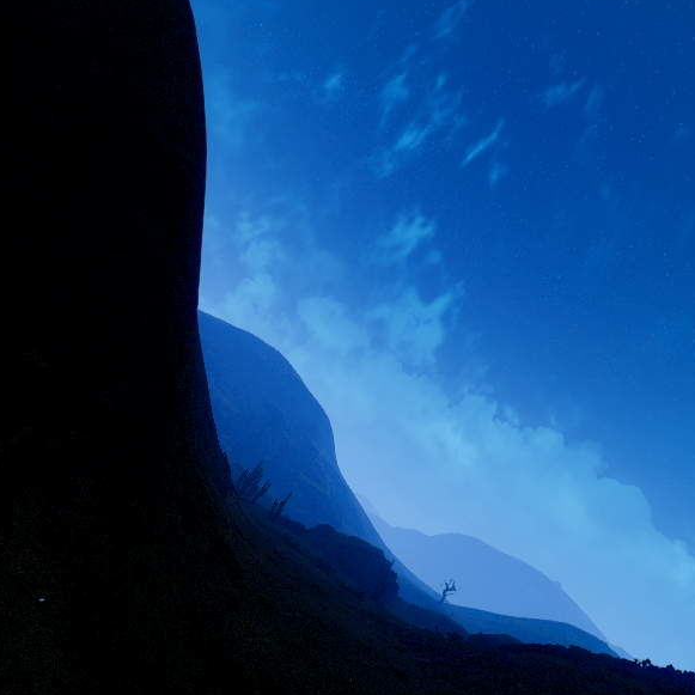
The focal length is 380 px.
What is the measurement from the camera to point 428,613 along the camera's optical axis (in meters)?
57.8

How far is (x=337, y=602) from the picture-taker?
2003 cm

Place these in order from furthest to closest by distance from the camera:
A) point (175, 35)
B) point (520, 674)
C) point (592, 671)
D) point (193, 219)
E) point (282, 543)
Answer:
point (282, 543)
point (592, 671)
point (520, 674)
point (175, 35)
point (193, 219)

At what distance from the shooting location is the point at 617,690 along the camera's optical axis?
12.6 m

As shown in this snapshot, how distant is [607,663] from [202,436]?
72.3 feet

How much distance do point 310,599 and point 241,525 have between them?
5595 millimetres

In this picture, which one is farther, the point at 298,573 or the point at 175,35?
the point at 298,573

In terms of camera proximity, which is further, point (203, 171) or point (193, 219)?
point (203, 171)

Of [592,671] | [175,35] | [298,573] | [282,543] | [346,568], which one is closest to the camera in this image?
[175,35]

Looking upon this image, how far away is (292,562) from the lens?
73.5 feet

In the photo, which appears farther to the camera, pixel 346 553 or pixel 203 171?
pixel 346 553

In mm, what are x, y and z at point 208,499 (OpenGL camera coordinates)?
(-3389, -3725, -9638)

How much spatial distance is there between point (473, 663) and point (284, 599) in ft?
26.7

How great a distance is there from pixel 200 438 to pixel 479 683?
555 inches

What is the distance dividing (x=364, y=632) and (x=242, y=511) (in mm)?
11867

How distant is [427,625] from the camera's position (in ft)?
178

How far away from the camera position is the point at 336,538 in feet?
184

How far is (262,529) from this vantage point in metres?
28.5

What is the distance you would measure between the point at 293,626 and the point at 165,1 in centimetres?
1663

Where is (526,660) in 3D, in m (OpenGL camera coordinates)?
(6.80, -11.83, -14.71)

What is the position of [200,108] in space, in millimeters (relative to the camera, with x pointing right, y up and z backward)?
(-4264, 6957, -11014)

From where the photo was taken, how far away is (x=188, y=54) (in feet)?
34.9

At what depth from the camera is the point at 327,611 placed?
15.3 meters
